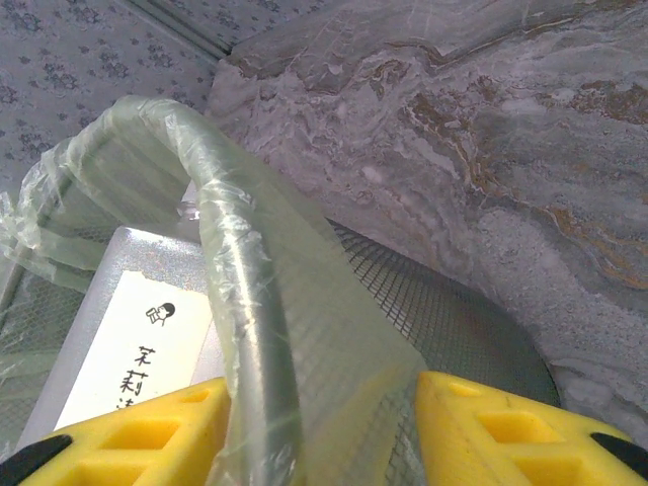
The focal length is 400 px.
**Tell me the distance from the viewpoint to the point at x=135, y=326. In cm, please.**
12.7

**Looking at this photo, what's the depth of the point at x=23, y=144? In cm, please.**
59.4

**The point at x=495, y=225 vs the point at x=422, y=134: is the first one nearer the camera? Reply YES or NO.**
YES

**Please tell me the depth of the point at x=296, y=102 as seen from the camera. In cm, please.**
55.8

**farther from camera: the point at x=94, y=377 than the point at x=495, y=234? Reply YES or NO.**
NO

